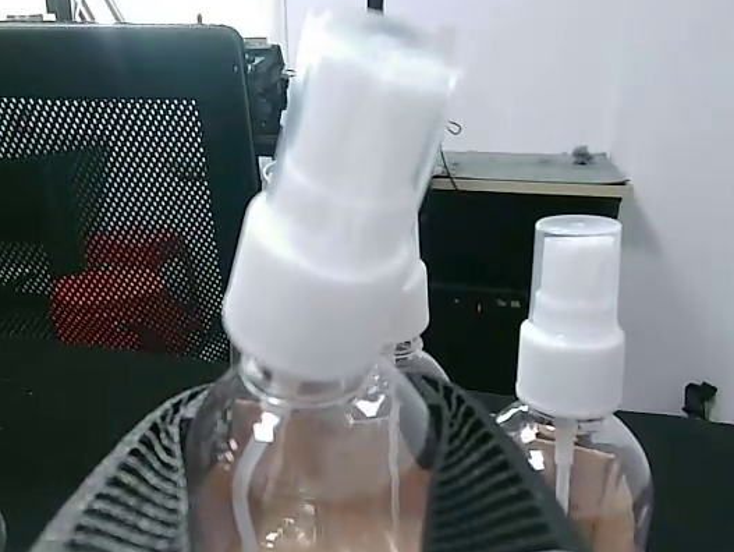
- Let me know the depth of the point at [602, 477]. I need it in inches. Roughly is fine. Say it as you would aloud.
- six inches
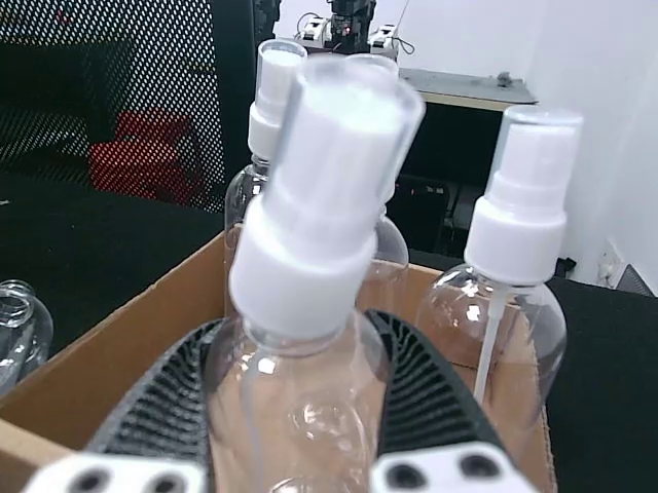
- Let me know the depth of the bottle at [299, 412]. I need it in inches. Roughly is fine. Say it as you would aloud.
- four inches
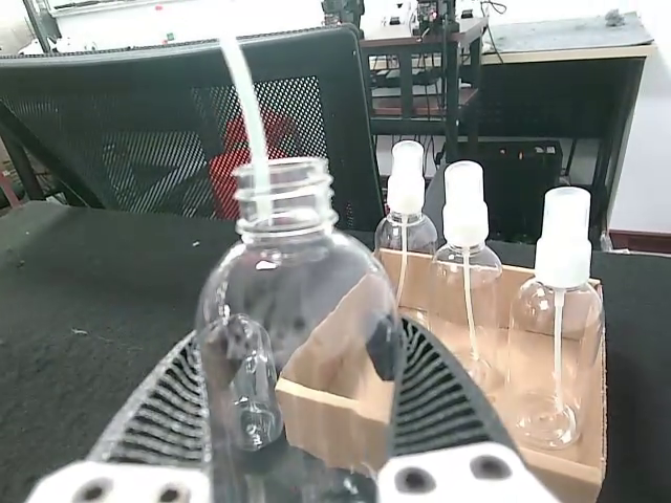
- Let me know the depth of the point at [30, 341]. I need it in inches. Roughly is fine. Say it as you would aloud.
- fifteen inches
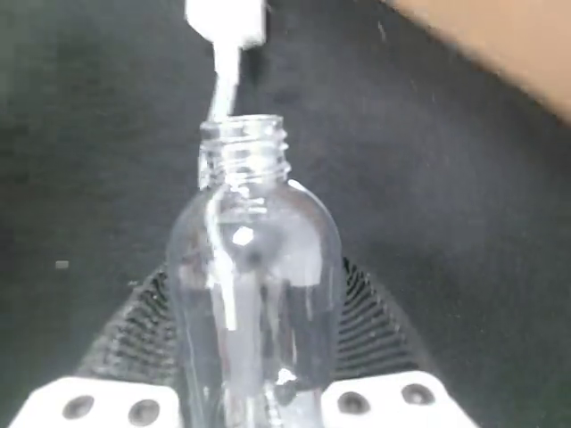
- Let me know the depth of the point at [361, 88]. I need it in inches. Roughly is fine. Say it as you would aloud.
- six inches
